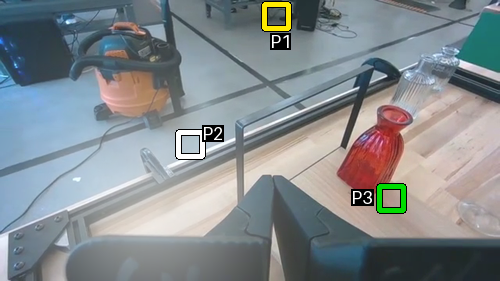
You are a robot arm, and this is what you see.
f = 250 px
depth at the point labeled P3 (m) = 0.33
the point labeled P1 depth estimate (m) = 3.82
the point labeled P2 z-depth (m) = 1.71
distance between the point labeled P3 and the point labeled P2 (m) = 1.51
